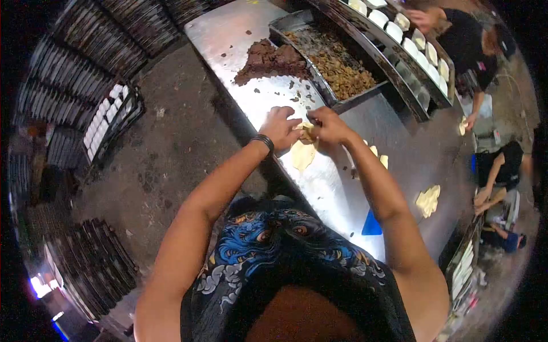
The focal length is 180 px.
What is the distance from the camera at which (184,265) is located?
0.18m

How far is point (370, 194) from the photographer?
33.5 cm

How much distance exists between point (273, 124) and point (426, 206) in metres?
0.67

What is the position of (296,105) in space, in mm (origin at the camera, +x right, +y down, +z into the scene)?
(55, -181, 487)

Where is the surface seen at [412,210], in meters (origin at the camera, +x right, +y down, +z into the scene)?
(0.518, 0.162, 0.511)

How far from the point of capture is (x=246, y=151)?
345 mm

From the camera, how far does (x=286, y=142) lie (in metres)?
0.43

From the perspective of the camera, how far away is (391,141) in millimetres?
521

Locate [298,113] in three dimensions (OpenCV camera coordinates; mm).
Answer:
(61, -153, 483)

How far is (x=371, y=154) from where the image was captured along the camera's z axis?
0.35 metres

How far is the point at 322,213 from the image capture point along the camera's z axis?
49.0 cm

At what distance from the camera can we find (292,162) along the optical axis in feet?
1.58

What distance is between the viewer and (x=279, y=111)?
44.1cm
